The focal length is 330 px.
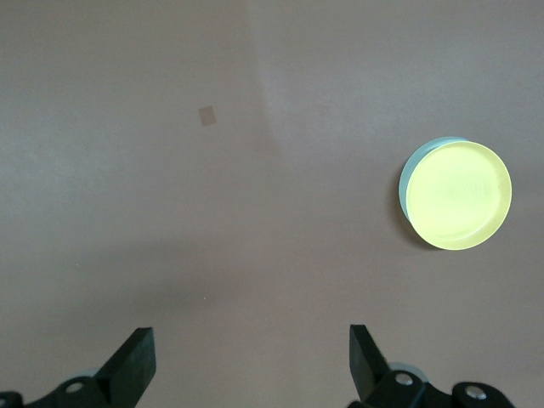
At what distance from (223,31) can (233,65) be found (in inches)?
2.20

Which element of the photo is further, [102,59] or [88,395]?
[102,59]

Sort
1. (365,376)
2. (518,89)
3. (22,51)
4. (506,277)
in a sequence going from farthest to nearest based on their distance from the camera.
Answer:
(506,277) > (518,89) > (22,51) > (365,376)

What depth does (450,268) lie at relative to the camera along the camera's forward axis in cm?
60.6

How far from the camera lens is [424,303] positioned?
611mm

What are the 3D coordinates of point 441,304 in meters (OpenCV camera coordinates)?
(0.313, 0.182, 0.613)

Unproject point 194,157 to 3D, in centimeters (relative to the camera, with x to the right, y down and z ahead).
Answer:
(-13.7, -8.5, 56.0)

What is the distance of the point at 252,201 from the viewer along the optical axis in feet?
1.882

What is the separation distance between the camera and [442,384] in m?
0.631

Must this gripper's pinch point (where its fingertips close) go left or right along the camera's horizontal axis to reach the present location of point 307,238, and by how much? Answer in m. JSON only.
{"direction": "right", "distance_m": 0.068}

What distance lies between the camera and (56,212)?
0.561 m

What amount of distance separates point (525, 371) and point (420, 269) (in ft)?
0.992

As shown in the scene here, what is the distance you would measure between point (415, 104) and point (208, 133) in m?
0.359

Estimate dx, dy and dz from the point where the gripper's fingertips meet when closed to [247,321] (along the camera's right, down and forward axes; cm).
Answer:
(-3.9, 14.5, 43.5)

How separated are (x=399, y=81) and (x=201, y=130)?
34.8cm

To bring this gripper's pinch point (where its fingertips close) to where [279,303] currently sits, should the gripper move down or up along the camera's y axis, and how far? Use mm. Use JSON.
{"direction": "down", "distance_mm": 111}

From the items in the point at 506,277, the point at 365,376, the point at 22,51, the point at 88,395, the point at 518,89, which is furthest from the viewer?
the point at 506,277

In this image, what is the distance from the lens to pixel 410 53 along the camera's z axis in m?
0.557

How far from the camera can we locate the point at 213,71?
1.789 feet

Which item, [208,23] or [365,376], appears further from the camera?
[208,23]

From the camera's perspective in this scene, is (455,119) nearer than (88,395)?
No

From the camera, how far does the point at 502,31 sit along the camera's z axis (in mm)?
559

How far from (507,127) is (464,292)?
310mm

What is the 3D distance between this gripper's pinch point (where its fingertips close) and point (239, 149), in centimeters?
43.2

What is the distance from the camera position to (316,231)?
585 millimetres

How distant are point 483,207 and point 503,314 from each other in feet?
0.702

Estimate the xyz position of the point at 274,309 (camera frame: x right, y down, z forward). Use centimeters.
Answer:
(-0.1, 18.6, 59.9)
